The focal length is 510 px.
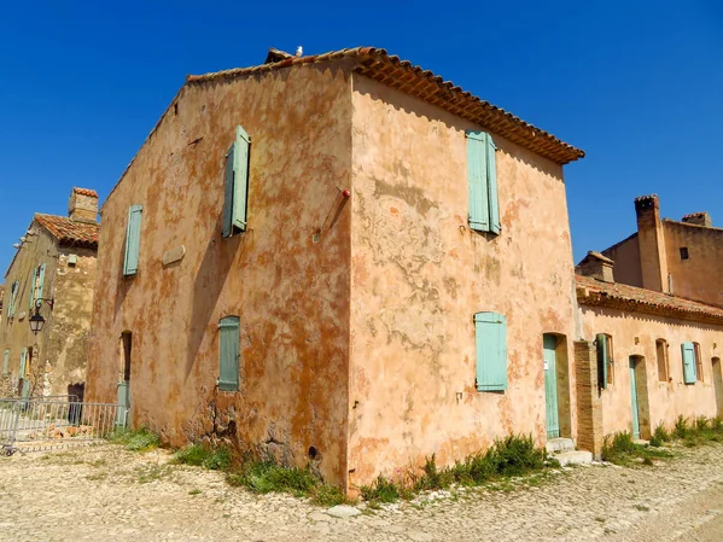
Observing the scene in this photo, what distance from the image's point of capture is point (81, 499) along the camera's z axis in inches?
262

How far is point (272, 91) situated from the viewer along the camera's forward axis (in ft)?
28.8

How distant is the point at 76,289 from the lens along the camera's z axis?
51.8 ft

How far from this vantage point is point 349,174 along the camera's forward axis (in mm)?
7242

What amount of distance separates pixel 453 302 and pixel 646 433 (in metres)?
7.60

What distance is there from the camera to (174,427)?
31.9 feet

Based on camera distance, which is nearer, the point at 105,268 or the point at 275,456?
the point at 275,456

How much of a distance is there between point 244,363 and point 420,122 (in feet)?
15.9

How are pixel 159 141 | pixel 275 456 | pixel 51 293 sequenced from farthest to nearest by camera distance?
pixel 51 293
pixel 159 141
pixel 275 456

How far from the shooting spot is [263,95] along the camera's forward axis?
29.3ft

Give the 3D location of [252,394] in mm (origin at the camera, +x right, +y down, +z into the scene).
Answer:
(-1716, 1944, 8061)

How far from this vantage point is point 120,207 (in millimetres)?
13547

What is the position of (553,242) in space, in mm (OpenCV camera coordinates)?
(3945, -596, 10497)

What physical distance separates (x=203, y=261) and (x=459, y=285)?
4.78 metres

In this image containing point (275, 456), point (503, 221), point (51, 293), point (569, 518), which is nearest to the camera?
point (569, 518)

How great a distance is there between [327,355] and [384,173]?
2.82 m

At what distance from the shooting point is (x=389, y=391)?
711 centimetres

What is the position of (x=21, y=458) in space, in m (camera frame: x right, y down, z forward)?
(-5.95, 3.27, 8.92)

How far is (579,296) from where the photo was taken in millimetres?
10748

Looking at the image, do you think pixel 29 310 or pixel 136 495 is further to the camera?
pixel 29 310

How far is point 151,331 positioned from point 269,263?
4326 millimetres

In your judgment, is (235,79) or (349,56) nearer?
(349,56)

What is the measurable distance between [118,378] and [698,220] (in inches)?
853
